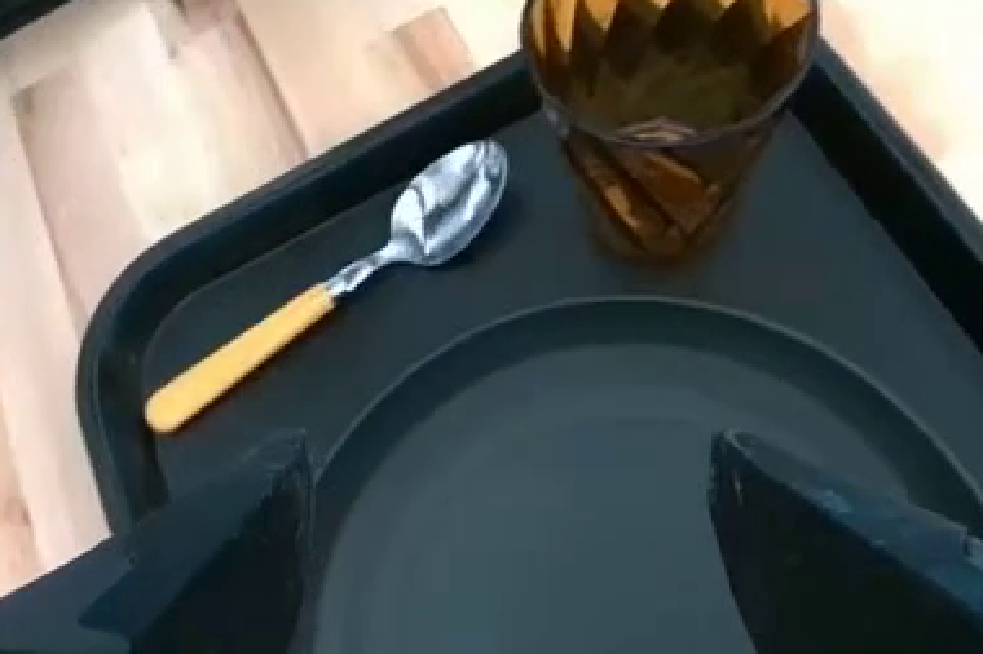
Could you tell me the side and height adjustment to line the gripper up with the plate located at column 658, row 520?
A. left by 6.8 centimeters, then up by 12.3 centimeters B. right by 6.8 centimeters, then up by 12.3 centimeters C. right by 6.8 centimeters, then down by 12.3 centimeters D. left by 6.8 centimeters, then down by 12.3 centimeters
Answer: C
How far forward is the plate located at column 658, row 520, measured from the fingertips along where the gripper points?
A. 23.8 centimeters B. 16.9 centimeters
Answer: B
